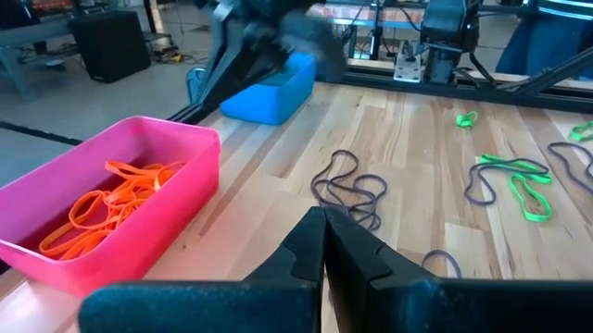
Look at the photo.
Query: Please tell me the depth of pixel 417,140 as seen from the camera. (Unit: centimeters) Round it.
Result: About 43 cm from the camera.
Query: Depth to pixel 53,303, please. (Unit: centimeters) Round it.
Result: 23 cm.
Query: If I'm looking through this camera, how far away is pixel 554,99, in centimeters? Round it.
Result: About 51 cm from the camera.
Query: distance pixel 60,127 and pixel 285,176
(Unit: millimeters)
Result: Somewhere around 2638 mm.
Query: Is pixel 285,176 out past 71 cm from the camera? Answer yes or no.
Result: no
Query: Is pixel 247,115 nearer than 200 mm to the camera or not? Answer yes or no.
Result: no
